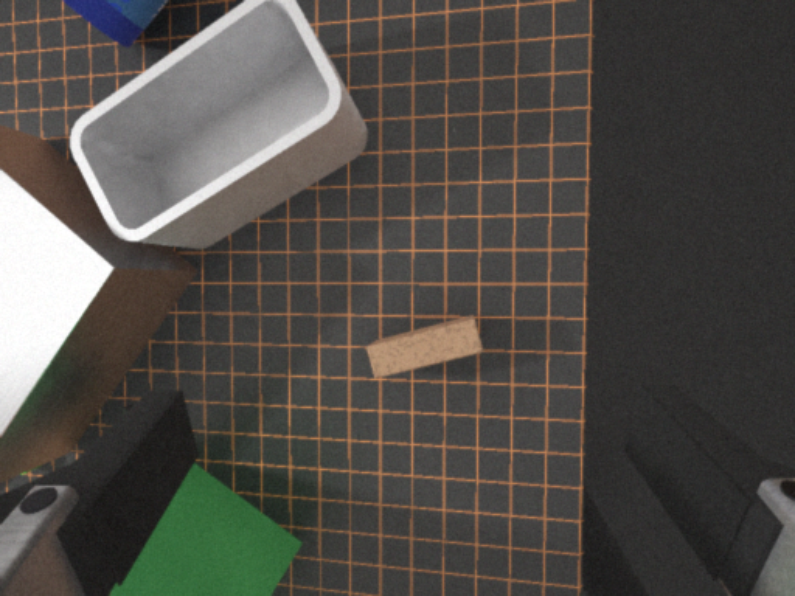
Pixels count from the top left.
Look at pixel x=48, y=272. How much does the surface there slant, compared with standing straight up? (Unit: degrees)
90
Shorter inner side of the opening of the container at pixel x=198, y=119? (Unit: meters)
0.061
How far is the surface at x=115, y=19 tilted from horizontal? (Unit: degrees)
86
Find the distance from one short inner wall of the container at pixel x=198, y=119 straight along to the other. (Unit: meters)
0.128
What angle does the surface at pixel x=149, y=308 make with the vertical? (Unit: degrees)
0
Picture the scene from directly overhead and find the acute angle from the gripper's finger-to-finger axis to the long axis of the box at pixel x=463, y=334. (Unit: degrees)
15
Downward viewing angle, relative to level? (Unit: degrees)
81
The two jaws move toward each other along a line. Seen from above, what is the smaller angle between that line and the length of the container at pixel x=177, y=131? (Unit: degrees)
28
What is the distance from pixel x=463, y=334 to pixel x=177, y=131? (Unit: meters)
0.210
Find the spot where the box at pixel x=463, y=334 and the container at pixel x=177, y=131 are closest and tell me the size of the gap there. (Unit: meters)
0.103
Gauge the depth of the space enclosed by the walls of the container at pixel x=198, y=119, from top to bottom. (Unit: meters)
0.050
